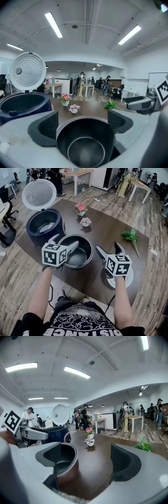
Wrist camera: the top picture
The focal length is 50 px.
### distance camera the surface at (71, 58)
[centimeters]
approx. 273.8 cm

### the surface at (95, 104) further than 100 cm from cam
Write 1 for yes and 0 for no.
0

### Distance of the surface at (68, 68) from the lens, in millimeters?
approx. 5270 mm

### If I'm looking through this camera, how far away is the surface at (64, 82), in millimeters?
approx. 2790 mm

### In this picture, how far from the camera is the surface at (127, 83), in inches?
approx. 102.6 in

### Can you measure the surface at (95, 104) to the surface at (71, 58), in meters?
approx. 2.902 m

